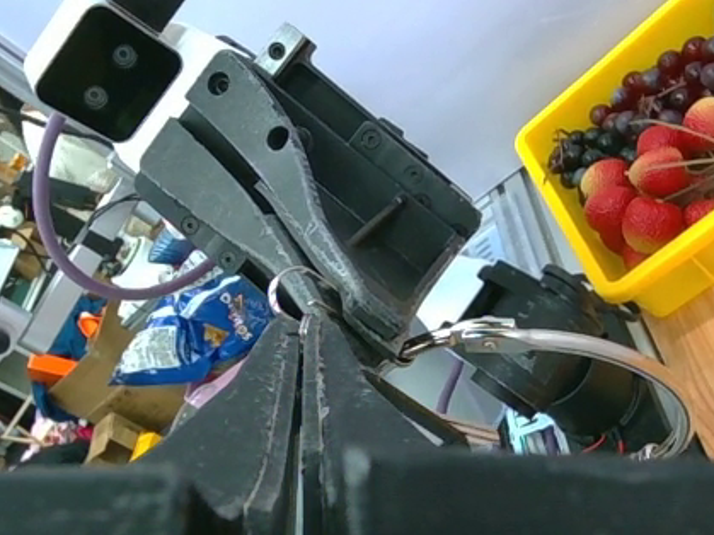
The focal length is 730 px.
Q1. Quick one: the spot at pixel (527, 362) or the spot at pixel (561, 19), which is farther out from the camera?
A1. The spot at pixel (561, 19)

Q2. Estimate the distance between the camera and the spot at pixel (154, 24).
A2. About 25.4 cm

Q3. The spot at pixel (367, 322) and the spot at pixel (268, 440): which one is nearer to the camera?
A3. The spot at pixel (268, 440)

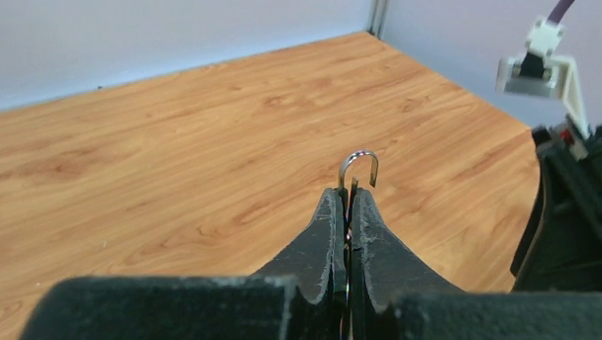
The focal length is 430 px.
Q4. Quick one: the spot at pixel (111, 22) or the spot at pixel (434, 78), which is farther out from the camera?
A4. The spot at pixel (434, 78)

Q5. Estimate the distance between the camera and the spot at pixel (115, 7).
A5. About 65.1 cm

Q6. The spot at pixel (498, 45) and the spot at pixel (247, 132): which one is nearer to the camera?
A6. The spot at pixel (247, 132)

